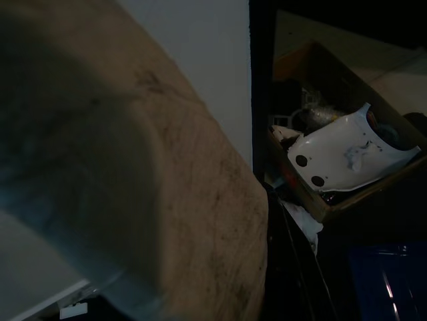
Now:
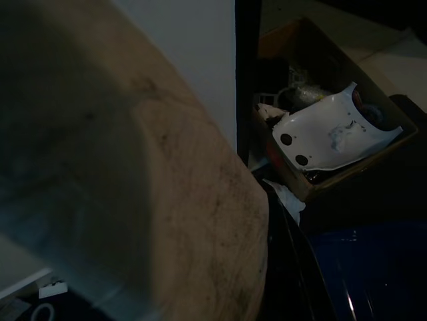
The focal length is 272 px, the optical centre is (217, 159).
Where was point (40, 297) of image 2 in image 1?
[61, 317]
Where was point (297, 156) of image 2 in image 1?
[313, 177]
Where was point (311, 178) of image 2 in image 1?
[328, 199]
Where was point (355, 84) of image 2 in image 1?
[368, 105]
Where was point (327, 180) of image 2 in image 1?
[345, 201]
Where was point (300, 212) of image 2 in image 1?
[318, 233]
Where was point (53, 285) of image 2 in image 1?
[74, 305]
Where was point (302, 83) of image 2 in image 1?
[315, 104]
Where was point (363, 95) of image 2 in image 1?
[378, 116]
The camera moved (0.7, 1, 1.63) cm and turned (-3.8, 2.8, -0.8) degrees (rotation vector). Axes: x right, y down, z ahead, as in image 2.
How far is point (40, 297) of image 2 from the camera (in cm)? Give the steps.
Match in image 1: (61, 317)
Lens distortion: small
Corrected for the turn = (61, 317) rotated by (3.8, -2.8, 0.8) degrees = (47, 296)
Shift in x = 47 - 40 = 7 px, too small to triangulate
Depth by eye: about 77.0 cm
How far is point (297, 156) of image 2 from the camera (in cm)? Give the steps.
Match in image 1: (313, 177)
Lens distortion: small
Corrected for the turn = (313, 177) rotated by (3.8, -2.8, 0.8) degrees = (298, 160)
Shift in y = 160 - 156 = 4 px, too small to triangulate
Depth by eye: about 66.7 cm
